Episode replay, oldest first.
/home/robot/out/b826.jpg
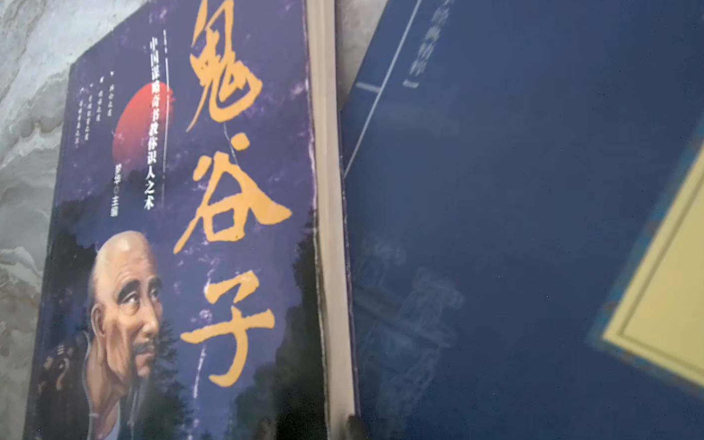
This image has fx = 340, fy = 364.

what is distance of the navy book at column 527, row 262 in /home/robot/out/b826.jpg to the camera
Approx. 8.9cm.
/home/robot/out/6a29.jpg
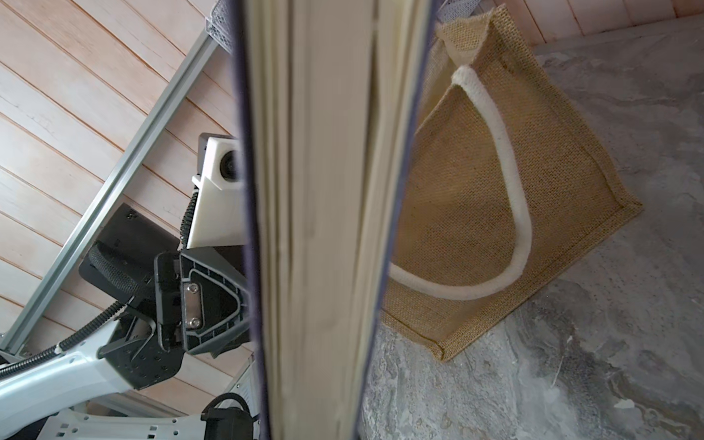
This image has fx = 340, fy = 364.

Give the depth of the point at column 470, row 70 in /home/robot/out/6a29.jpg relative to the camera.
Approx. 26.9cm.
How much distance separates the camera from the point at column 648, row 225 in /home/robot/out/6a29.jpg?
Approx. 35.4cm.
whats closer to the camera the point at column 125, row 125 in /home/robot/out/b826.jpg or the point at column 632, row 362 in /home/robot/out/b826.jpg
The point at column 632, row 362 in /home/robot/out/b826.jpg.
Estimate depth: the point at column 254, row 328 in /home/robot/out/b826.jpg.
Approx. 9.3cm.
